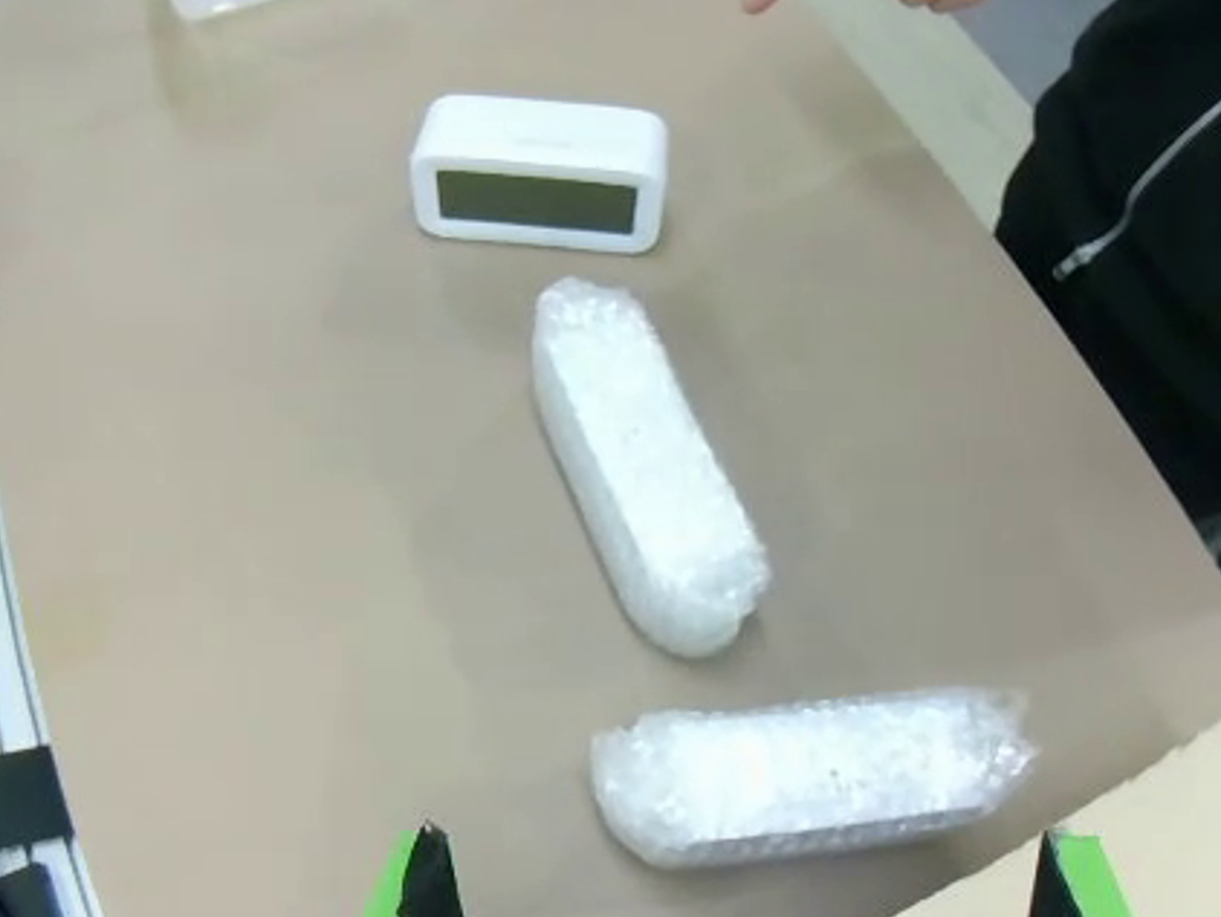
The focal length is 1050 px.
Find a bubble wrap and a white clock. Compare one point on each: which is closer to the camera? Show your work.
Bubble wrap: at (661, 507), depth ≈ 43.3 cm
White clock: at (556, 175), depth ≈ 51.9 cm
Compare the depths: 43.3 < 51.9
Closer to the camera: bubble wrap
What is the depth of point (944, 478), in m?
0.543
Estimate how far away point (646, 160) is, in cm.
52.0
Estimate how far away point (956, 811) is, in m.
0.398
